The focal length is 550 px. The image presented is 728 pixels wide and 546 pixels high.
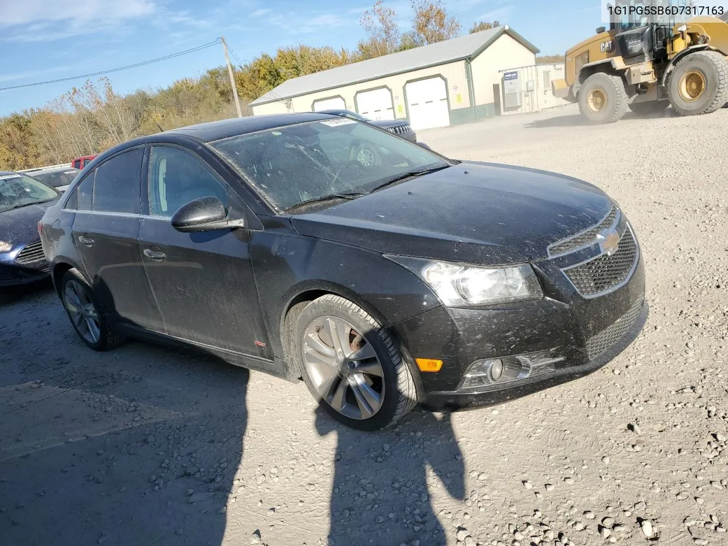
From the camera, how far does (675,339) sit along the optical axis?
3301mm

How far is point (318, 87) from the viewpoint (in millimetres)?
34550

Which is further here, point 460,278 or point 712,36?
point 712,36

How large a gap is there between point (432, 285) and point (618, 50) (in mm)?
14643

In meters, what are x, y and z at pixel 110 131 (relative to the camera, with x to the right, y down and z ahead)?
(-17.51, -9.74, 37.90)

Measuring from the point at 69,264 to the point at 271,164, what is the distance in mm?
2391

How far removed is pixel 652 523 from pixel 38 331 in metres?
5.74

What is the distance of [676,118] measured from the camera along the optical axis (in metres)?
13.3

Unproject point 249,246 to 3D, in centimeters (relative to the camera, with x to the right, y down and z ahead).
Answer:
(-64, -15, 306)

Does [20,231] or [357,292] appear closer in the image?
[357,292]

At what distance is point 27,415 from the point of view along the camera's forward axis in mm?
3870

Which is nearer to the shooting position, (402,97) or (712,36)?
(712,36)

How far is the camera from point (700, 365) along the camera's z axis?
2.99 meters

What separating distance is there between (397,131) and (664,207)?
6.50 metres

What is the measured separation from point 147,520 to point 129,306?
6.26ft

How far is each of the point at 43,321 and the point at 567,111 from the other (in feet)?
76.5

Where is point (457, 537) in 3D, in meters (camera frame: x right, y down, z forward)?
(0.37, 1.04, 2.16)

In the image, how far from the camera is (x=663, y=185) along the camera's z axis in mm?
6741

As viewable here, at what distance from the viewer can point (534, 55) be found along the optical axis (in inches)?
1402

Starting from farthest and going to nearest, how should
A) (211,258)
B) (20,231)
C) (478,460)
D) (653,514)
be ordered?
1. (20,231)
2. (211,258)
3. (478,460)
4. (653,514)

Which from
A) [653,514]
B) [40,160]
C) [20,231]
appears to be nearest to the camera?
[653,514]

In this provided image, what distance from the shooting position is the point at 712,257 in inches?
172

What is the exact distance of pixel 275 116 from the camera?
4.21 metres
